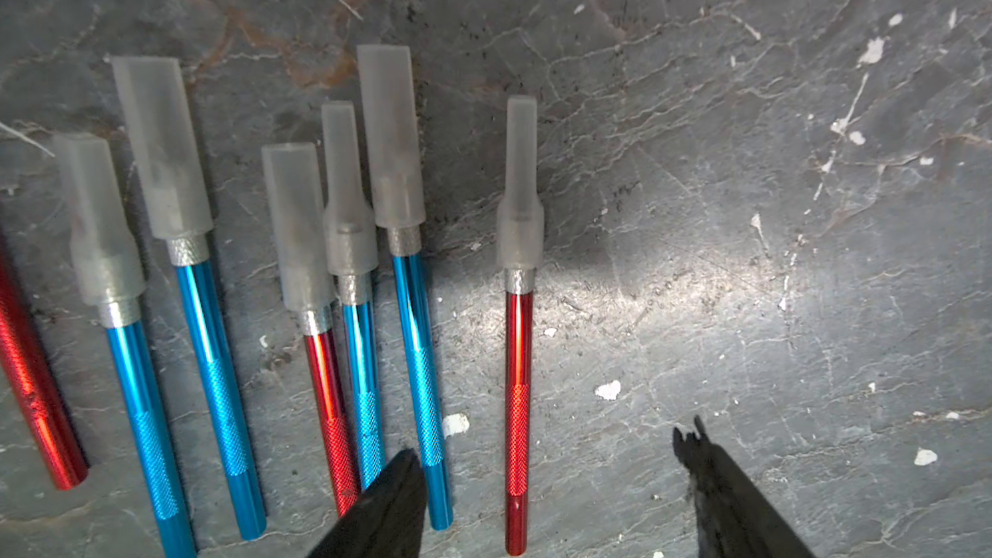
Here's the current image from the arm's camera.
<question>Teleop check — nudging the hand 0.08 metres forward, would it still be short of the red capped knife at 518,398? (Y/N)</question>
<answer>N</answer>
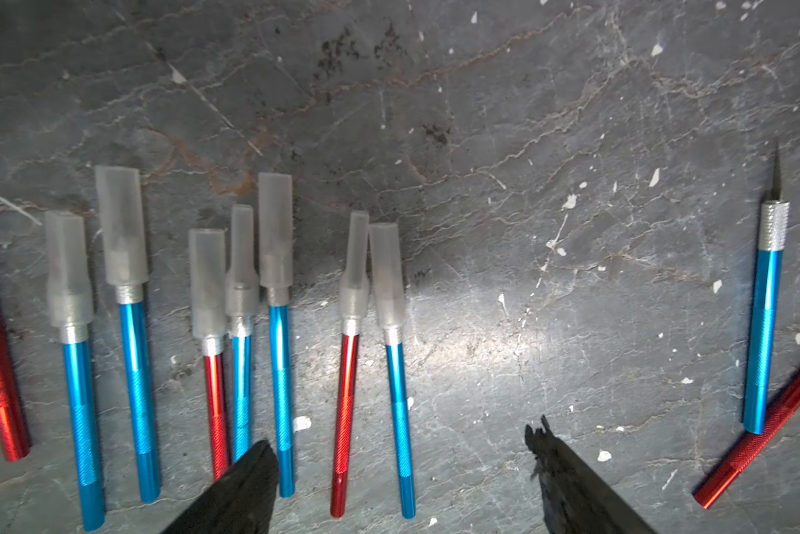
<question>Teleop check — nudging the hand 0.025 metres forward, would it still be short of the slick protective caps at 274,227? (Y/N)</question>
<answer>Y</answer>
